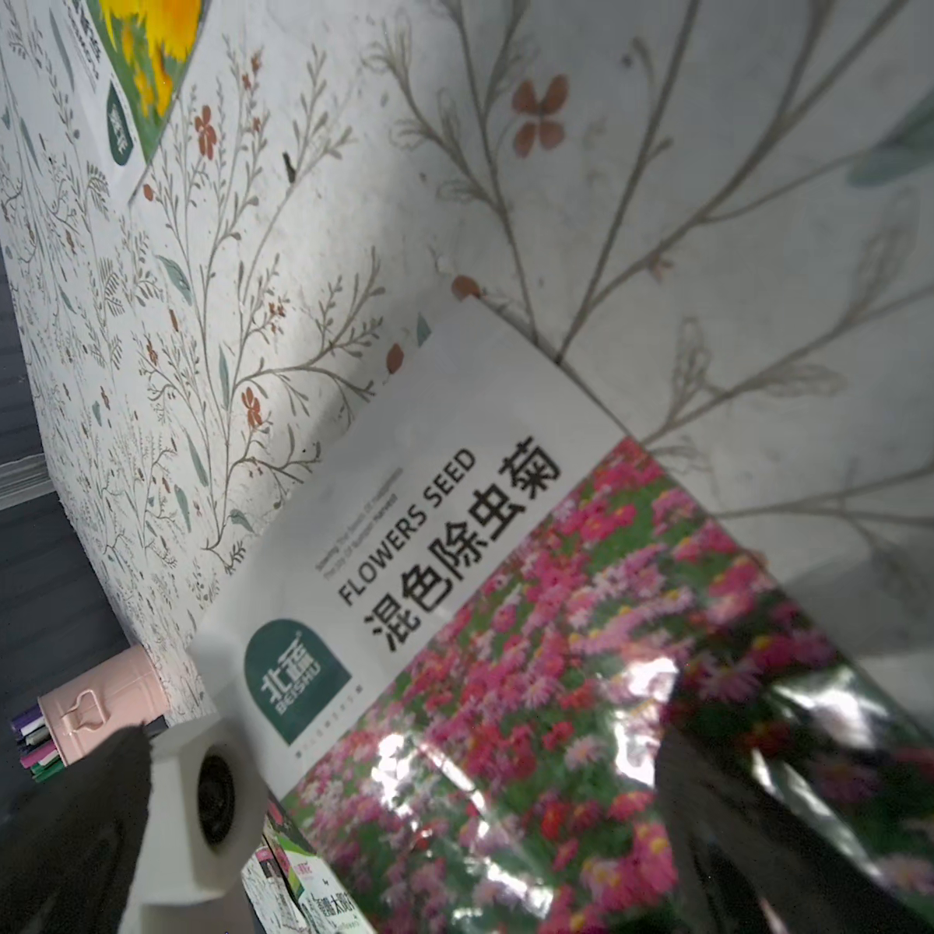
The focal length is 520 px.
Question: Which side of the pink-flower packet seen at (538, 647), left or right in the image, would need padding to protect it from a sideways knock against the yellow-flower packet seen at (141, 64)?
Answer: left

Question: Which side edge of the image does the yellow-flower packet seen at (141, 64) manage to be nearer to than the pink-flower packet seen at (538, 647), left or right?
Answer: left

